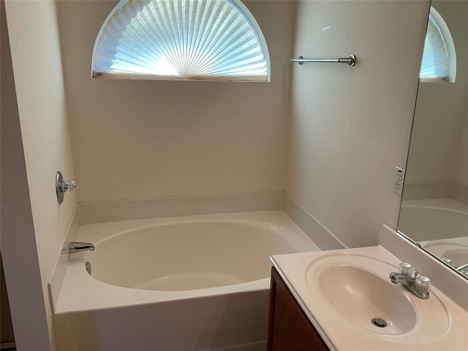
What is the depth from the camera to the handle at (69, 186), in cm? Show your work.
Edge pixels: (59, 187), (76, 186)
Physical span across the line of sight ≈ 9.5 cm
Span in the image = √((76 − 59)² + (187 − 186)²) = 17 px
Focal length ≈ 390 px
Depth = focal length × physical span ÷ span in the image = 390 × 9.5 ÷ 17 = 217.9 cm
